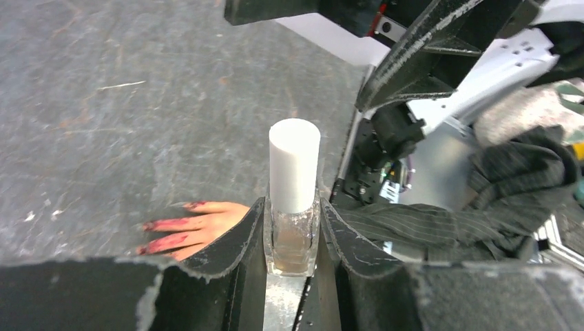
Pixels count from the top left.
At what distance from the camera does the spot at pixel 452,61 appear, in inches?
5.9 inches

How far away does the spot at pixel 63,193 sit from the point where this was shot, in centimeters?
37.1 centimeters

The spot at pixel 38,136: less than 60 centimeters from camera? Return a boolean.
True

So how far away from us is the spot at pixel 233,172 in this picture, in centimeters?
47.5 centimeters

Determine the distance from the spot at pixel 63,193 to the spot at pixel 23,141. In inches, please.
3.6 inches

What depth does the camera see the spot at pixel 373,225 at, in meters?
0.478 meters

